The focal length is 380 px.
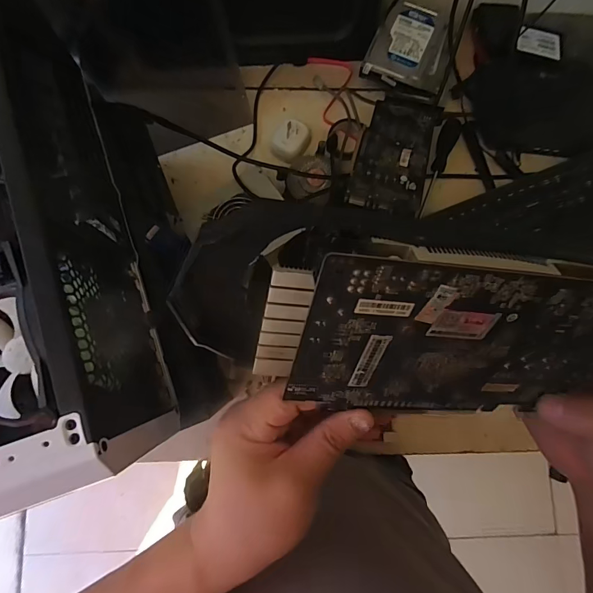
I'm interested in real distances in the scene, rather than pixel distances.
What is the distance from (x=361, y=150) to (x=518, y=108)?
26.2 cm

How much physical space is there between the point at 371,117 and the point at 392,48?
100mm

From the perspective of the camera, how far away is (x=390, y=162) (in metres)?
0.539

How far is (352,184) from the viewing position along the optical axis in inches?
20.40

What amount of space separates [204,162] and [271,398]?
49.4 cm

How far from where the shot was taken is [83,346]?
23.0cm

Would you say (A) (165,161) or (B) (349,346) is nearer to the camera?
(B) (349,346)

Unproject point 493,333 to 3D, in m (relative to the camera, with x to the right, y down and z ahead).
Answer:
(0.094, 0.018, 0.179)

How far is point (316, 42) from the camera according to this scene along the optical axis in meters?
0.572

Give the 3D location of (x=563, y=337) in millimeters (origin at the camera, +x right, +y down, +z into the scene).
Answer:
(132, 20, 186)

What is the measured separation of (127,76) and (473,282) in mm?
668

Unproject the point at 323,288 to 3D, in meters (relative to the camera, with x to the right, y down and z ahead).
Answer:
(0.011, -0.003, 0.149)

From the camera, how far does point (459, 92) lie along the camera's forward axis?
0.602m

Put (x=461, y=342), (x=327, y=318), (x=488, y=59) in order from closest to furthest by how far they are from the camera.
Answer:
(x=327, y=318), (x=461, y=342), (x=488, y=59)

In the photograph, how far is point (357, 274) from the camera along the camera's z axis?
14.5 cm

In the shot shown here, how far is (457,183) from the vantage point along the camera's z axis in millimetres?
616

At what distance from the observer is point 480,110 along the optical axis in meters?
0.595

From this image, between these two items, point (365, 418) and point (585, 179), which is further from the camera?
point (585, 179)

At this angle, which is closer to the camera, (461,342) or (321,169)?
(461,342)

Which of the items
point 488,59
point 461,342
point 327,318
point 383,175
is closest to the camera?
point 327,318

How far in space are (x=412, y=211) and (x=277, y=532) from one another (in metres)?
0.433

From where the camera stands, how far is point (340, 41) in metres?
0.576

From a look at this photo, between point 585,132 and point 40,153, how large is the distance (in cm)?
70.9
